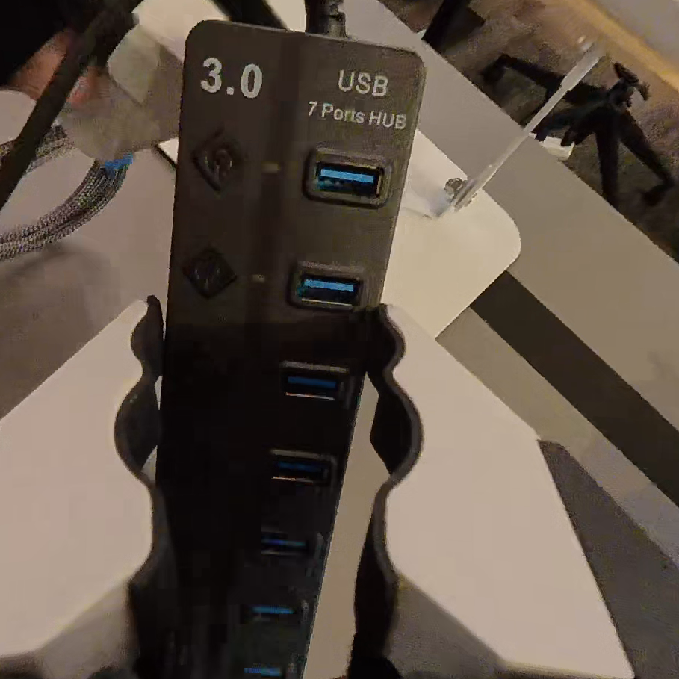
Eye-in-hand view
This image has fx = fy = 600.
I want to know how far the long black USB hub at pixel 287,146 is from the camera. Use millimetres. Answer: 119 mm
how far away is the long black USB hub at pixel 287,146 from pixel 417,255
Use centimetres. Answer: 24.1 cm
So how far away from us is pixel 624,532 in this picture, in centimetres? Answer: 8.1 cm
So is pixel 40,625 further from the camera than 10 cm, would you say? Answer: no
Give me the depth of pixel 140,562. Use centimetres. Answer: 6.8 cm
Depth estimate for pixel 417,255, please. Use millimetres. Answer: 354 mm
